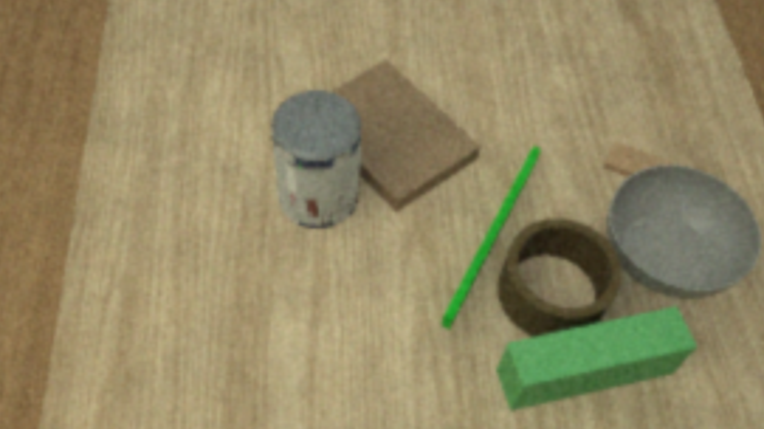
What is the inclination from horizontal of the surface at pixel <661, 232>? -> 0°
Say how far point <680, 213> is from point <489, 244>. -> 7.2 inches
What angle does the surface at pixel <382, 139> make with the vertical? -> 90°
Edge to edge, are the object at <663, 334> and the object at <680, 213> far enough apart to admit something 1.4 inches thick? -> no
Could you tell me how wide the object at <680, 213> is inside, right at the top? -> 4.8 inches
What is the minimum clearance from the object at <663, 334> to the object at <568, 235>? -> 0.4 inches
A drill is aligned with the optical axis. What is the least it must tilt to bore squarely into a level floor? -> 34°
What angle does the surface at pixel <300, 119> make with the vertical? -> 90°
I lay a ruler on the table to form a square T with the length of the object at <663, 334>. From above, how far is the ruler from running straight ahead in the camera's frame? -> 15°
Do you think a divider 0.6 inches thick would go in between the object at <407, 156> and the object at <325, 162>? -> no
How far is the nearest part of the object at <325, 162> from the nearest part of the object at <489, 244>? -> 4.6 inches
